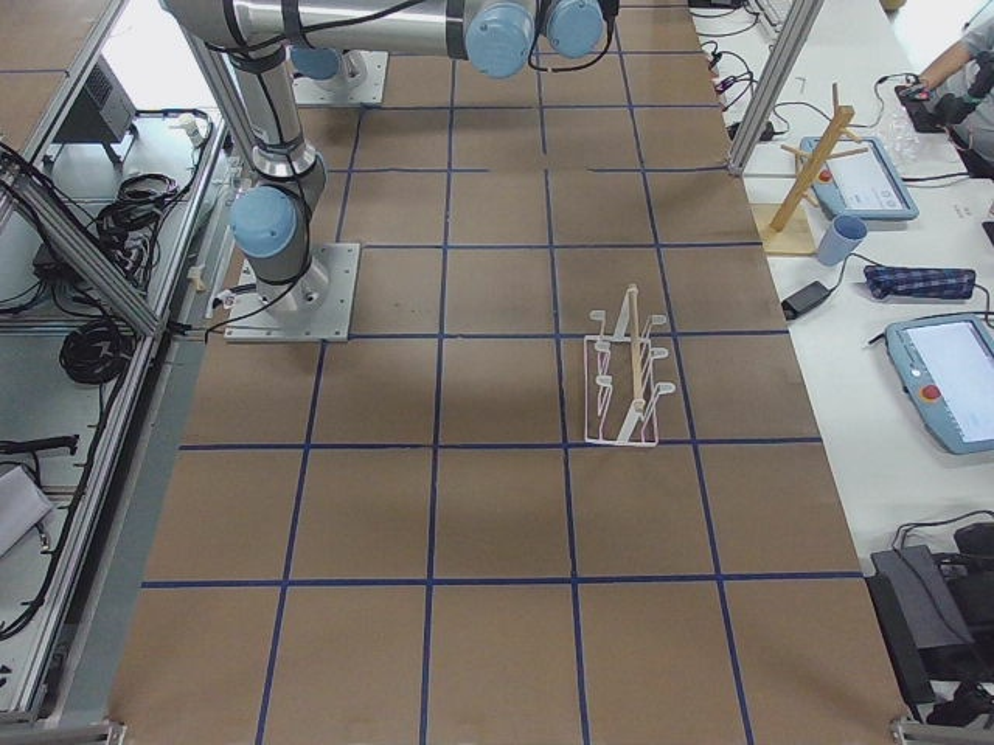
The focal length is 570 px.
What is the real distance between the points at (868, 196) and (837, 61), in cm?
62.3
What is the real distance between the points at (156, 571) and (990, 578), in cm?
134.2
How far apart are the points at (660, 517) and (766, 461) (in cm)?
22.6
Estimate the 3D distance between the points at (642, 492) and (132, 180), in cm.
235.6
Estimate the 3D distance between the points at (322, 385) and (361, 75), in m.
0.934
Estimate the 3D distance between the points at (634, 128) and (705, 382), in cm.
75.6
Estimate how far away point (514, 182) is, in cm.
140.0
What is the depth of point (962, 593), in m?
0.914
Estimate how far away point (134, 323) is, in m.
1.920
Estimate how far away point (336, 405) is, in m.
1.108
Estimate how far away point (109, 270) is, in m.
1.740
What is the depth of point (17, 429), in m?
1.788
